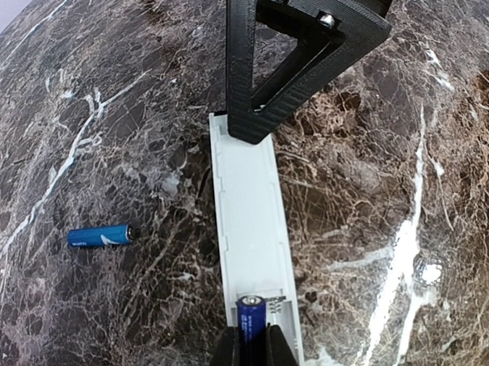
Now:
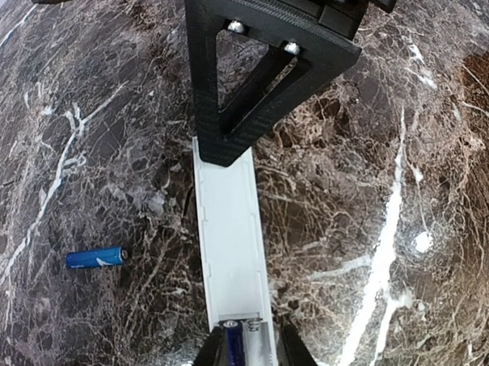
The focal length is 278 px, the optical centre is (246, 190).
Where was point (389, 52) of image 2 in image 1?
[408, 55]
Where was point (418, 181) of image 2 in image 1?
[439, 175]
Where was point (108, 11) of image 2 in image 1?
[136, 8]
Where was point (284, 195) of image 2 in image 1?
[305, 181]
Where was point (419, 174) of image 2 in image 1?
[440, 168]
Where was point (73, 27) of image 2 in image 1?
[100, 22]
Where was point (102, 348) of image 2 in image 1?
[94, 336]
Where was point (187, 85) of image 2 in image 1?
[210, 74]
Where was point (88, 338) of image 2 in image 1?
[81, 324]
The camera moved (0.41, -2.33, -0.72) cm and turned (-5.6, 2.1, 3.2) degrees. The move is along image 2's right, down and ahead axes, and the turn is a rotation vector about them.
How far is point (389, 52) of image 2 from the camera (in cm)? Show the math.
Match in image 1: (408, 55)
Lens distortion: too large to triangulate
Depth by eye ≈ 17.1 cm
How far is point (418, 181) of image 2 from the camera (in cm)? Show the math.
Match in image 1: (439, 175)
Lens distortion: too large to triangulate
Depth by eye ≈ 14.6 cm
